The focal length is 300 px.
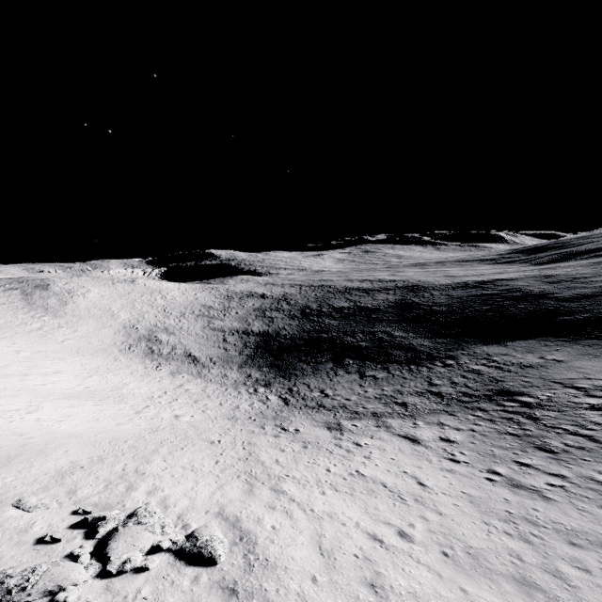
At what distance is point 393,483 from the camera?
14.1 metres

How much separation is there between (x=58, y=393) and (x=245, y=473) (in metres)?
20.9

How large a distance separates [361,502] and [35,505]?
12.6 m

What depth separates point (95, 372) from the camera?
37.2 m

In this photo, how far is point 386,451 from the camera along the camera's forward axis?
1791cm

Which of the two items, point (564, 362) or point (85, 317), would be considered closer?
point (564, 362)

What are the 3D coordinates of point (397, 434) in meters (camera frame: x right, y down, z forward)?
(6.57, 9.06, 20.50)

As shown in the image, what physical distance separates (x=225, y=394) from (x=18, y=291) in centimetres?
5102

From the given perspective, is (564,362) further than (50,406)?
Yes

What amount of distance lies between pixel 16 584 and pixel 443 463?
1671cm

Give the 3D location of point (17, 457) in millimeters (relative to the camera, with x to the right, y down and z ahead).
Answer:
(-14000, 7732, 14859)

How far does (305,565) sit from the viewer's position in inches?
350

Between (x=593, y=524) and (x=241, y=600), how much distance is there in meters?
11.5

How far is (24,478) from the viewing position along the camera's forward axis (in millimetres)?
13203

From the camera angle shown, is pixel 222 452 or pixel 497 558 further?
pixel 222 452

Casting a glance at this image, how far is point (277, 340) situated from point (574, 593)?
50.0m

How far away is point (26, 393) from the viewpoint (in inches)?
944

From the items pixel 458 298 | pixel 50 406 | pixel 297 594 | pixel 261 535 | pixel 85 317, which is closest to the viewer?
pixel 297 594

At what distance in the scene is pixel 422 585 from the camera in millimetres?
8047

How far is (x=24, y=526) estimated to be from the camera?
10.2 metres

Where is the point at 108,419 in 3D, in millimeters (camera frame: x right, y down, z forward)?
(-14798, 9082, 23156)

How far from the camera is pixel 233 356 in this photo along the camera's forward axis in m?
50.8

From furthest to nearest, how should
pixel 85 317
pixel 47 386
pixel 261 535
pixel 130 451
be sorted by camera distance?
1. pixel 85 317
2. pixel 47 386
3. pixel 130 451
4. pixel 261 535
